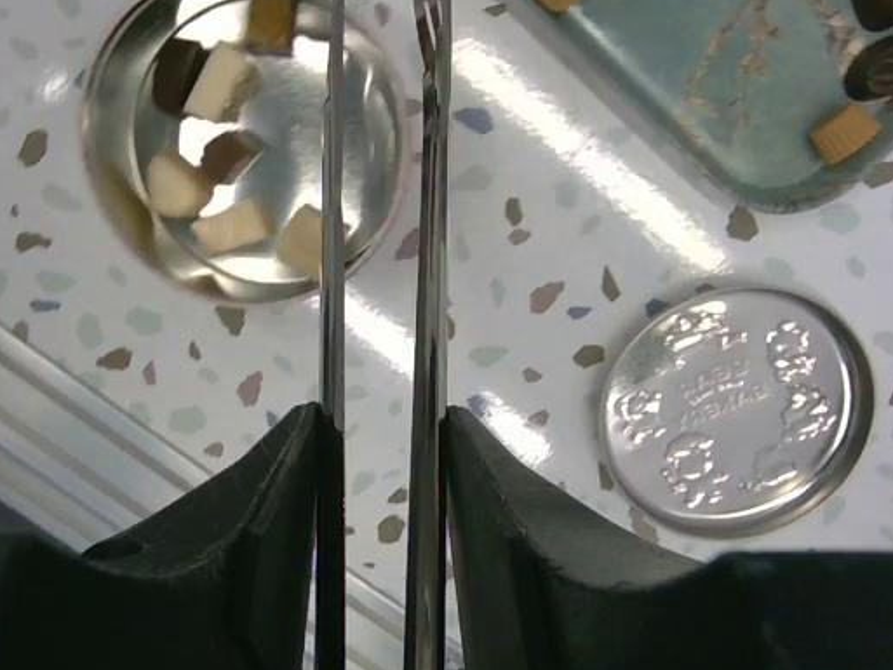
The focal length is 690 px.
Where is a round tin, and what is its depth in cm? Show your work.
Location: (735, 420)
Edges: (613, 473), (860, 349)
Apparent span = √((860 - 613)² + (473 - 349)²) = 276 px
True span ≈ 13.7 cm
Depth = focal length · true span / apparent span = 690 · 13.7 / 276 = 34.2 cm
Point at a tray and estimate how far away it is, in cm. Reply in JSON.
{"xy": [719, 23], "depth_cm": 30.6}
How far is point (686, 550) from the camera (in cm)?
37.5
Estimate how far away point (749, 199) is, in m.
0.316
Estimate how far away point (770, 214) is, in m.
0.332
